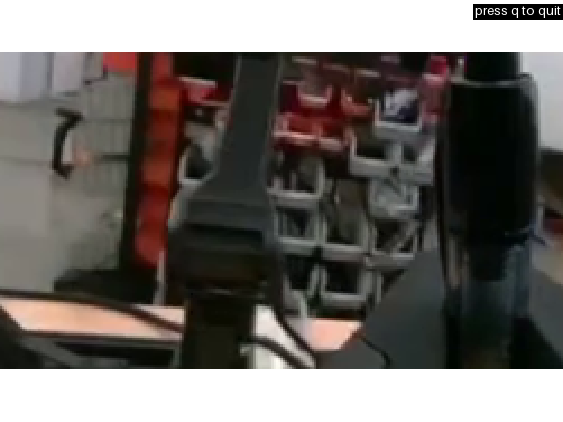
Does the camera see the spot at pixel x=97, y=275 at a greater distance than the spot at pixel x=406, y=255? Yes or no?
Yes
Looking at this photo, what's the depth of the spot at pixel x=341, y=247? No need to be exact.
Approximately 2.1 metres
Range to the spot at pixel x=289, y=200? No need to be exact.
Approximately 2.1 metres
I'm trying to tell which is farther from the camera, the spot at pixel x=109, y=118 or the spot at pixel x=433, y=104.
The spot at pixel x=109, y=118
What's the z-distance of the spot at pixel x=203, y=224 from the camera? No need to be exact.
Approximately 0.5 metres
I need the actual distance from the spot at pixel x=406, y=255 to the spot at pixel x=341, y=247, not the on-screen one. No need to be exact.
Approximately 0.2 metres
